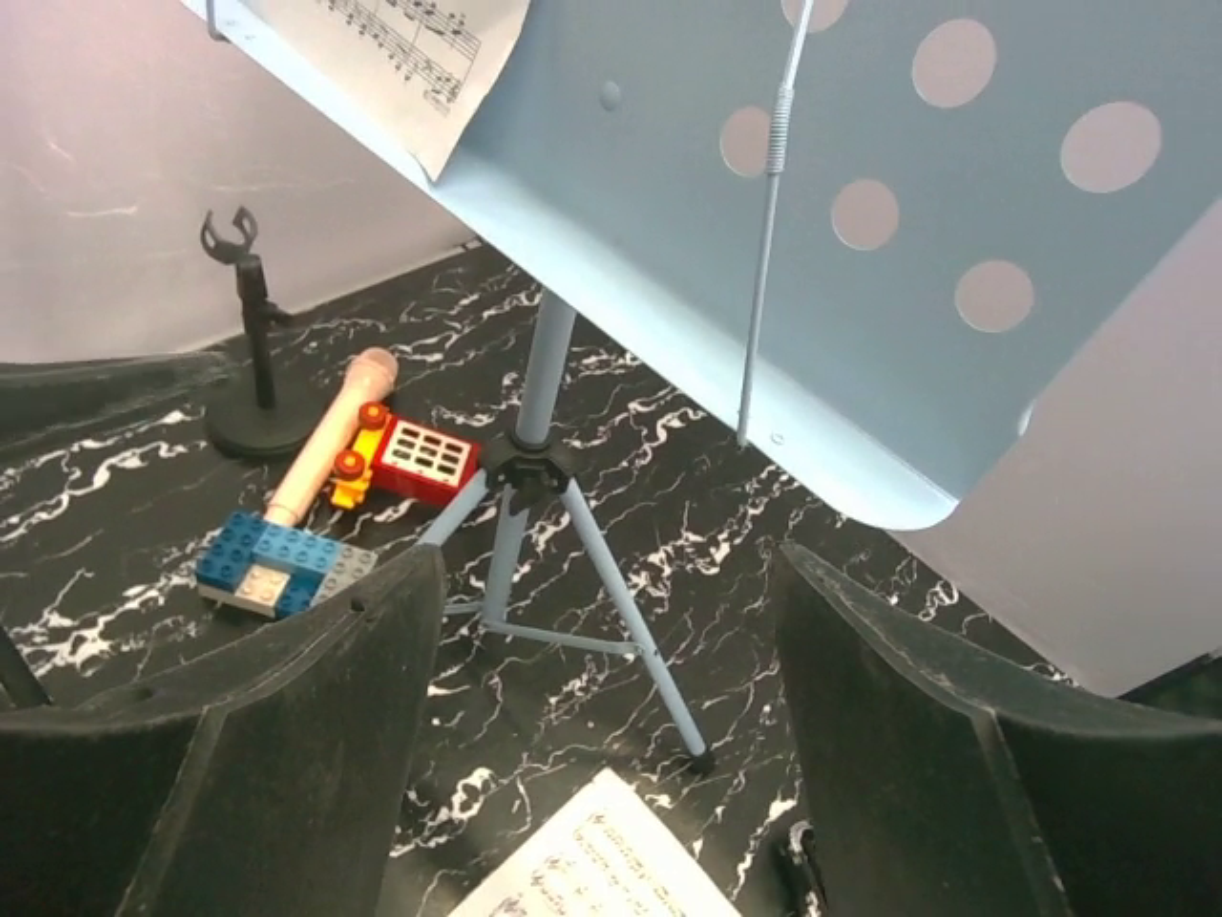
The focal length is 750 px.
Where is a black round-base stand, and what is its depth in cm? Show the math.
Location: (243, 430)
Edge pixels: (224, 453), (297, 380)
Size in pixels = sqrt((297 - 224)^2 + (453 - 380)^2) = 103 px
Physical size ≈ 10.6 cm
Distance from the camera = focal length * physical size / size in pixels = 750 * 10.6 / 103 = 77.2 cm
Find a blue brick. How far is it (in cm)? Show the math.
Location: (287, 549)
Edge pixels: (258, 538), (331, 565)
Size in pixels = sqrt((331 - 258)^2 + (565 - 538)^2) = 78 px
Physical size ≈ 6.5 cm
Distance from the camera = focal length * physical size / size in pixels = 750 * 6.5 / 78 = 62.5 cm
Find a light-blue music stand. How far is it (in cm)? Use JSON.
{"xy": [999, 167], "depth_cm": 19.1}
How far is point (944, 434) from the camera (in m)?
0.229
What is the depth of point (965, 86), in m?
0.188
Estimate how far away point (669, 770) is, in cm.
61.3
